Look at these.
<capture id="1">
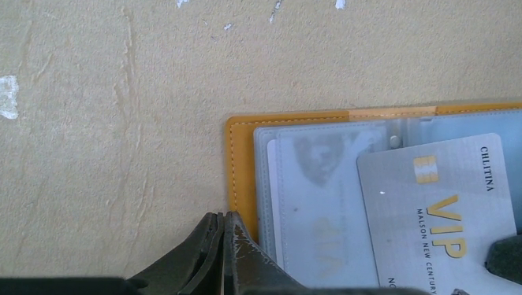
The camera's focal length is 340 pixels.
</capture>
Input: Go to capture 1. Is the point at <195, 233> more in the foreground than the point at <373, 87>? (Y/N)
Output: Y
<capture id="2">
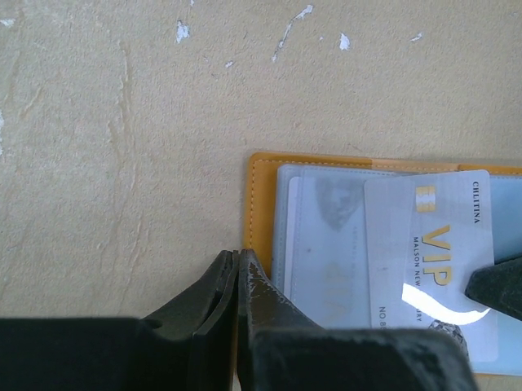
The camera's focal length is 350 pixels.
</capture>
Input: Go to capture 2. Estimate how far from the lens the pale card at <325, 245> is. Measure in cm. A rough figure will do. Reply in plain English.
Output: 15 cm.
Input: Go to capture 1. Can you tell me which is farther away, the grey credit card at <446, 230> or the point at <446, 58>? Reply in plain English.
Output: The more distant is the point at <446, 58>.
